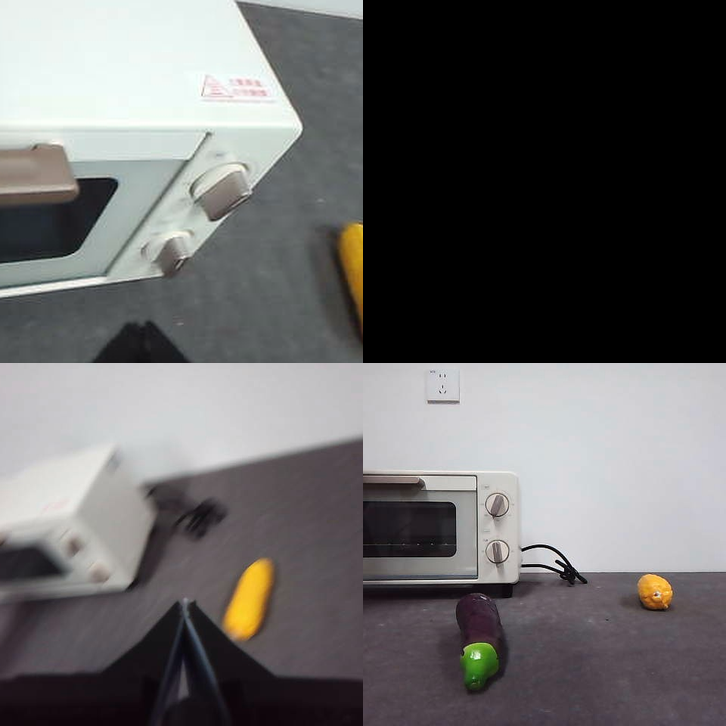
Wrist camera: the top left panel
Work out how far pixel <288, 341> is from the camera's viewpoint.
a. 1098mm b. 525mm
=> b.
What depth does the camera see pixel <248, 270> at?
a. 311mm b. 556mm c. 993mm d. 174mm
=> b.
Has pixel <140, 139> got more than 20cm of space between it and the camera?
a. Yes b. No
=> a.
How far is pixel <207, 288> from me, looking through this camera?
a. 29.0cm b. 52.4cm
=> b.
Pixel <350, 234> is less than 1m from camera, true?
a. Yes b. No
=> a.
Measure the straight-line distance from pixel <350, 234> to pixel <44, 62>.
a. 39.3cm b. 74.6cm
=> a.
